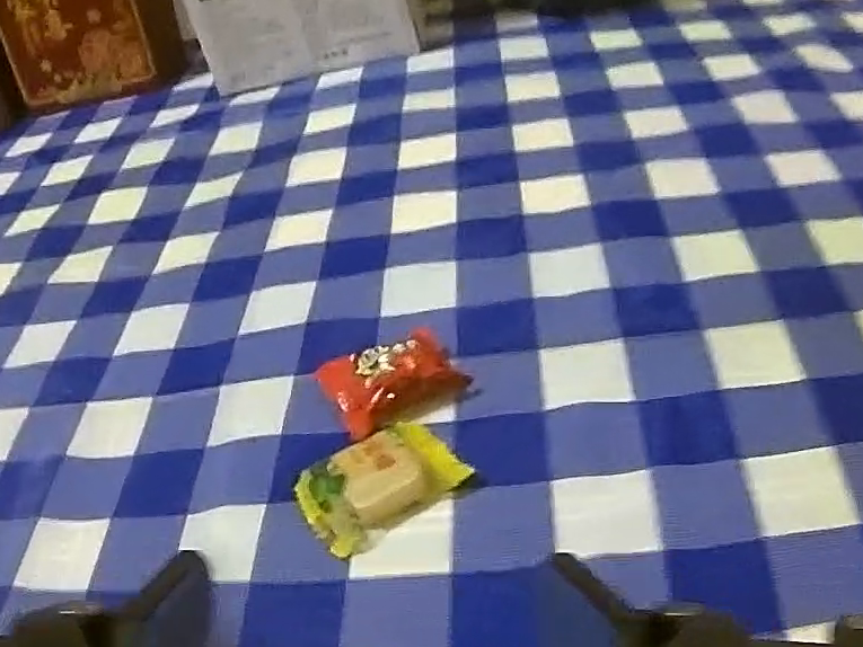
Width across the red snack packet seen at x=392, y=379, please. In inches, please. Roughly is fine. Approx. 1 in.
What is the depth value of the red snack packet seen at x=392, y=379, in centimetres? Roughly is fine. Approx. 25 cm.
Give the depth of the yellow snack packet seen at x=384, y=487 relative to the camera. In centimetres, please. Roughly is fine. Approx. 23 cm.
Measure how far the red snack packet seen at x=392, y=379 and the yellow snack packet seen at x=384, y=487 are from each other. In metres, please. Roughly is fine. Approx. 0.04 m.
